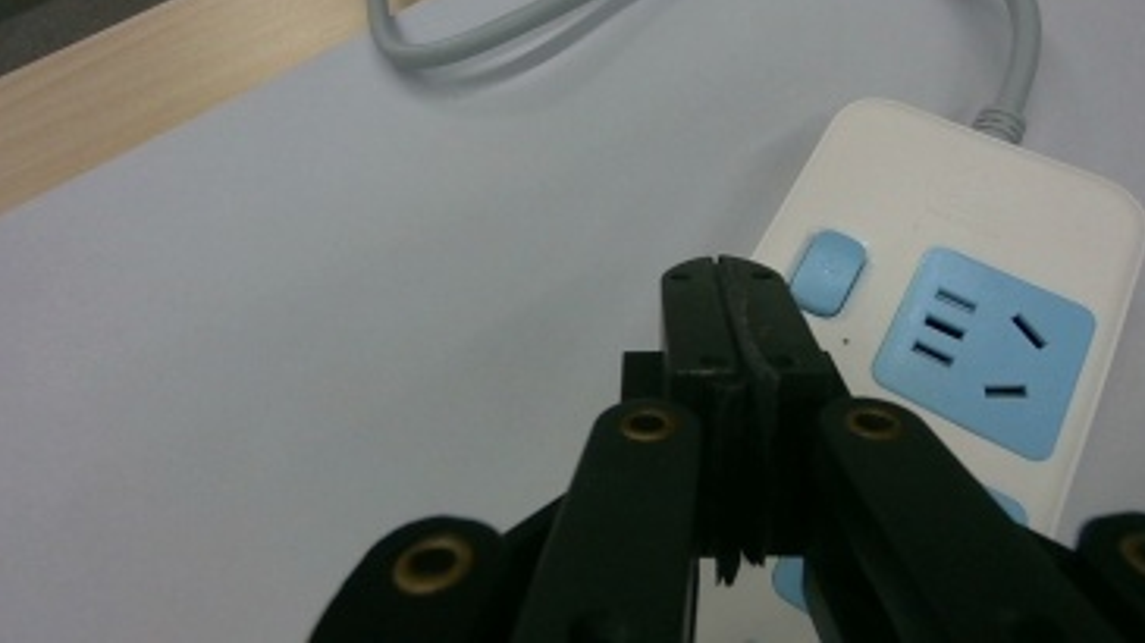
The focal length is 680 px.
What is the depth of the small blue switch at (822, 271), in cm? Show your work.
Actual size ≈ 1.1 cm
Edge pixels: (800, 260), (851, 286)
Size in the image = sqrt((851 - 800)^2 + (286 - 260)^2) = 57 px
Distance from the camera = focal length * actual size / size in the image = 680 * 1.1 / 57 = 13.1 cm
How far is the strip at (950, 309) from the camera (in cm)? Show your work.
Actual size ≈ 7.2 cm
Edge pixels: (761, 238), (1107, 368)
Size in the image = sqrt((1107 - 761)^2 + (368 - 238)^2) = 370 px
Distance from the camera = focal length * actual size / size in the image = 680 * 7.2 / 370 = 13.2 cm
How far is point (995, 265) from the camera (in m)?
0.140
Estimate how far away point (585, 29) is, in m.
0.223
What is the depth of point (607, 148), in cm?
19.9
